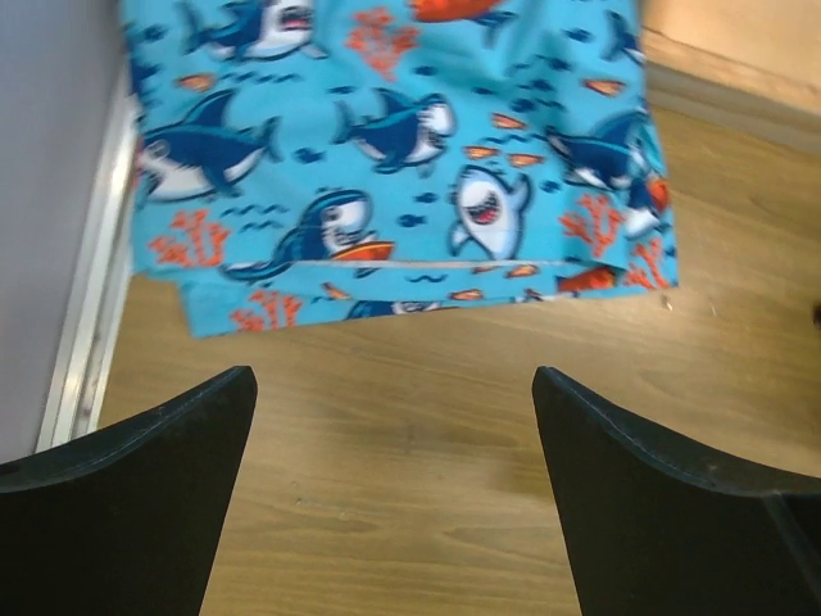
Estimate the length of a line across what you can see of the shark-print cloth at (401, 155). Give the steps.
Real span ~ 33.3 cm
Opposite edges: (139, 169), (658, 143)
Apparent span = sqrt((658 - 139)**2 + (169 - 143)**2) = 520 px
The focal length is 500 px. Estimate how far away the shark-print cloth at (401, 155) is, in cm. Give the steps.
Distance from the camera = focal length * real span / apparent span = 500 * 33.3 / 520 = 32.0 cm
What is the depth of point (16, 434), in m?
0.301
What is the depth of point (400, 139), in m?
0.322
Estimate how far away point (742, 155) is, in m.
0.371
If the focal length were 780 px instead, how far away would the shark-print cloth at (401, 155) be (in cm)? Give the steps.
Distance from the camera = focal length * real span / apparent span = 780 * 33.3 / 520 = 49.9 cm
